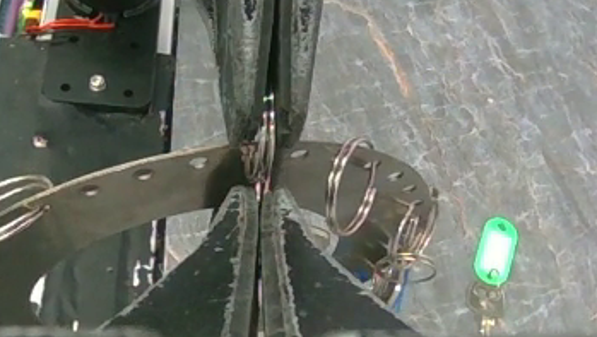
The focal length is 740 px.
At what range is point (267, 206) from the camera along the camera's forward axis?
132 millimetres

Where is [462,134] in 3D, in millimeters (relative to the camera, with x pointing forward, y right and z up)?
(525, 115, 25)

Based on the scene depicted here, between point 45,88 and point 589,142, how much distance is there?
38.3 centimetres

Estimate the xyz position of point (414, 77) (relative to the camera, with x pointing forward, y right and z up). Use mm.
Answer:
(541, 84, 67)

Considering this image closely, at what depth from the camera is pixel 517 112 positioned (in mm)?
545

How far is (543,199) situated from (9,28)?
14.99 inches

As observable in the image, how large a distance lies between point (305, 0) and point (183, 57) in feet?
1.275

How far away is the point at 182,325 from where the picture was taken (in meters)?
0.081

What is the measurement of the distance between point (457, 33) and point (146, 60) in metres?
0.243

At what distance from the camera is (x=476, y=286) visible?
468 millimetres

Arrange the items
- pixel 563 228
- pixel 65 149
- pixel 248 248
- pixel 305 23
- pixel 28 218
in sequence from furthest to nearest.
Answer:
pixel 563 228 → pixel 65 149 → pixel 28 218 → pixel 305 23 → pixel 248 248

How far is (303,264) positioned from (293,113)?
0.134 ft

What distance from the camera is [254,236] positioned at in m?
0.116

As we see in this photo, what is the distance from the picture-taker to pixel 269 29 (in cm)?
13.1

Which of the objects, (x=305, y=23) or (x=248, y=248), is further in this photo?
(x=305, y=23)

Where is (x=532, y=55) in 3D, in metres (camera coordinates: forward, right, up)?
(0.578, 0.182, 0.088)

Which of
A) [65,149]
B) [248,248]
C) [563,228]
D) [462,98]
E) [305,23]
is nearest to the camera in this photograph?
[248,248]

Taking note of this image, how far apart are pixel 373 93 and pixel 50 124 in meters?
0.222

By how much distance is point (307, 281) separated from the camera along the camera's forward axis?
96 millimetres

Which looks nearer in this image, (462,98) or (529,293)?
(529,293)

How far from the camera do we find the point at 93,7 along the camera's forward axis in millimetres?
486

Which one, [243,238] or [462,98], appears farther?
[462,98]

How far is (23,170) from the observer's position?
0.436 meters
